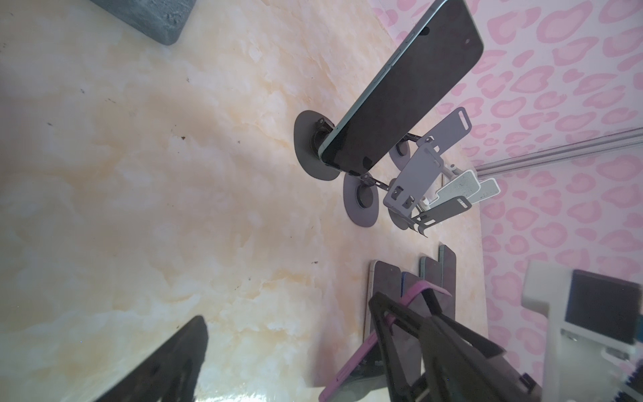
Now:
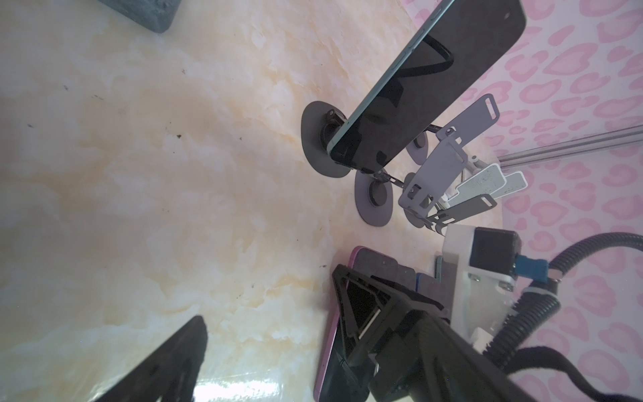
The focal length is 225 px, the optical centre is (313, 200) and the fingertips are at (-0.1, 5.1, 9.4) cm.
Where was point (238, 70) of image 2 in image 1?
[237, 80]
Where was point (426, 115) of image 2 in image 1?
[408, 125]
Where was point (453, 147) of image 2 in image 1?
[432, 154]
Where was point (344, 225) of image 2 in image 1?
[334, 224]
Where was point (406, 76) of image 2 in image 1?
[389, 91]
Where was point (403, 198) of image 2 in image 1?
[387, 198]
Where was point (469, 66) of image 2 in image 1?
[444, 83]
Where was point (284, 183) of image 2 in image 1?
[278, 184]
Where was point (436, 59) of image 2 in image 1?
[416, 76]
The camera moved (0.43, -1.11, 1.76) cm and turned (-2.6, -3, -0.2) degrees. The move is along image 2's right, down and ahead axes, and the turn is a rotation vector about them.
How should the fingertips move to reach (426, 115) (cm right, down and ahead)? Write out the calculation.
In image 1: (408, 125)
Lens distortion: small
With the camera's turn undone = (408, 125) rotated by (2.6, 3, 0.2) degrees = (424, 112)
Disparity in y = 112 - 115 = -3 px, too small to triangulate
Depth ≈ 18.8 cm
Right of the camera ≈ 9.5 cm
Down from the camera ≈ -6.7 cm
From the fingertips = (right, down, depth) - fingertips = (9.5, -6.7, 18.8) - (-0.1, 5.1, 9.4) = (9.6, -11.8, 9.4) cm
If I closed now, would that point be between the fingertips? no
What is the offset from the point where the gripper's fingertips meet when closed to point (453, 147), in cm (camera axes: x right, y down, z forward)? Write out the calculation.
In image 1: (432, 154)
Lens distortion: small
With the camera's turn undone = (432, 154) rotated by (2.6, 3, 0.2) degrees = (449, 142)
Disparity in y = 142 - 147 = -5 px, too small to triangulate
Depth ≈ 22.9 cm
Right of the camera ≈ 14.3 cm
Down from the camera ≈ -5.1 cm
From the fingertips = (right, down, depth) - fingertips = (14.3, -5.1, 22.9) - (-0.1, 5.1, 9.4) = (14.4, -10.2, 13.5) cm
If I closed now, would that point be between the fingertips? no
